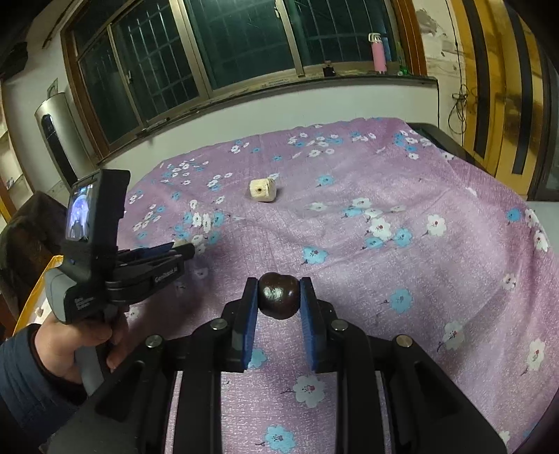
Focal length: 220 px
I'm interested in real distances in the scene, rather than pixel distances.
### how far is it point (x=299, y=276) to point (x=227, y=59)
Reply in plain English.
roughly 143.8 centimetres

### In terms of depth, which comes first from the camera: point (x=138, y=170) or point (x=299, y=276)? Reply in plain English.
Point (x=299, y=276).

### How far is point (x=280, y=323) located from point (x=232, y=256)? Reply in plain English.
Roughly 10.0 centimetres.

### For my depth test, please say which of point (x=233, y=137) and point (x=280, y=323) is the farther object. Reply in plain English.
Point (x=233, y=137) is the farther one.

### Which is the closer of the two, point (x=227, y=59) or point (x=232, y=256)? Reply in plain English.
The nearer one is point (x=232, y=256).

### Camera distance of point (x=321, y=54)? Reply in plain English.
Approximately 94.8 centimetres.

